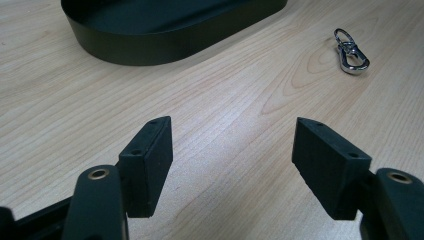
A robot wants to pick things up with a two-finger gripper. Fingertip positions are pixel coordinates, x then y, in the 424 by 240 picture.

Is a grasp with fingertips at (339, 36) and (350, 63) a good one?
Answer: No

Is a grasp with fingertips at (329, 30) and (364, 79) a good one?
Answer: Yes

